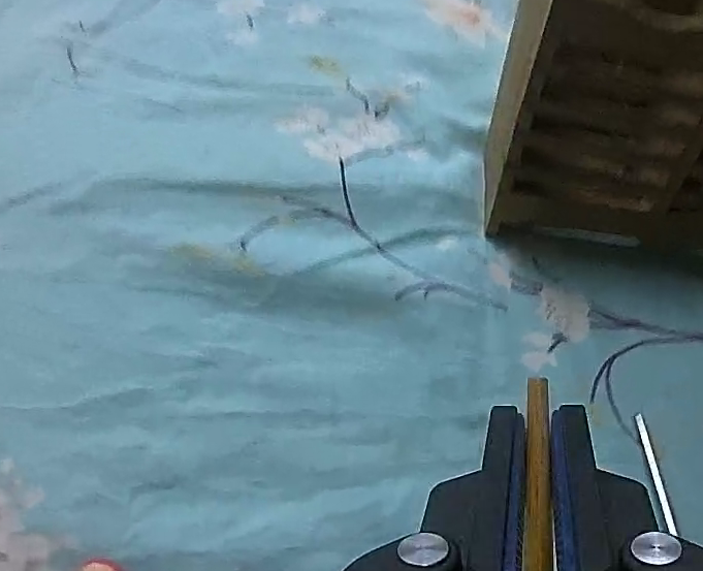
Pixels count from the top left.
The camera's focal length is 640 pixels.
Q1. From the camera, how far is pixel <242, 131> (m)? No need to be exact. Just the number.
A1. 0.29

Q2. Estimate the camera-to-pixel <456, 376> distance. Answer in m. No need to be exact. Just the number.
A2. 0.22

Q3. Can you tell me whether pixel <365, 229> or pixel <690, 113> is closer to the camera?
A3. pixel <690, 113>

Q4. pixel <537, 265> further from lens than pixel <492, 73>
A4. no

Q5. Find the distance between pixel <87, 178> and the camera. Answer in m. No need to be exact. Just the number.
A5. 0.27

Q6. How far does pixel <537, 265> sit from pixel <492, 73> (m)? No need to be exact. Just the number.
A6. 0.13

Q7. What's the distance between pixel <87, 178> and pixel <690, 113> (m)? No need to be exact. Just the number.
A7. 0.24

